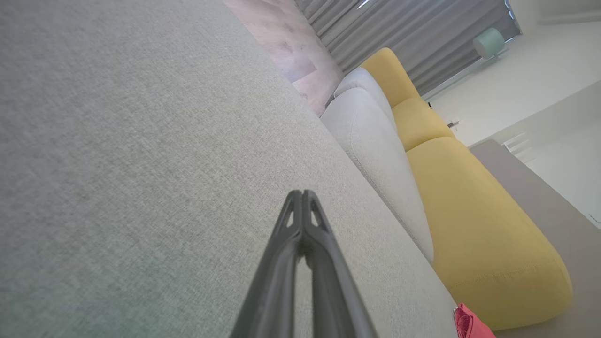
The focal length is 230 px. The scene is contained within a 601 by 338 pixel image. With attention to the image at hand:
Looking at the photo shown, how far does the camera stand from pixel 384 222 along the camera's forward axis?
38.2 centimetres

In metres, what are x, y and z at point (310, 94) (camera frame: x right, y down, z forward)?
(0.070, -0.608, 1.649)

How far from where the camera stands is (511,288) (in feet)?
2.184

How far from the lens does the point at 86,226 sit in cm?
10.3

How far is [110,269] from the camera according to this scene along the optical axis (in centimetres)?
10.4

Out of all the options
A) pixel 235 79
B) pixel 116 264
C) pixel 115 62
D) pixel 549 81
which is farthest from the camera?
pixel 549 81

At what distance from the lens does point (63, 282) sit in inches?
3.57

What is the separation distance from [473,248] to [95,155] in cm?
99.4

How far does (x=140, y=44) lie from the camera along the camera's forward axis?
0.568 ft

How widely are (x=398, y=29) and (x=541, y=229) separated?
2.977 m

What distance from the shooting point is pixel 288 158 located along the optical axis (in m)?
0.246

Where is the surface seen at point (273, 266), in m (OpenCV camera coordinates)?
(-0.008, 0.025, 0.065)

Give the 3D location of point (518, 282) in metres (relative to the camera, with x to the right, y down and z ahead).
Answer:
(0.657, 0.313, 0.654)

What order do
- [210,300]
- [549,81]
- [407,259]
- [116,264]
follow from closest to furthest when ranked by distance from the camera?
1. [116,264]
2. [210,300]
3. [407,259]
4. [549,81]

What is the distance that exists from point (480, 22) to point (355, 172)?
11.986ft

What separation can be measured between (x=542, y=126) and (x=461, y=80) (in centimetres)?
154.4

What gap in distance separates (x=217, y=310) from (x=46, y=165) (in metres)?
0.113

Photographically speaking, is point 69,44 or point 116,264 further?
point 69,44

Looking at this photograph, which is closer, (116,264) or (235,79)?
(116,264)

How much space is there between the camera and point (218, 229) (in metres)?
0.151

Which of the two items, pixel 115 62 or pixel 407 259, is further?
pixel 407 259

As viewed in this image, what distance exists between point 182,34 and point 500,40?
3345 mm

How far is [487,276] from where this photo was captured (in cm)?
69.0
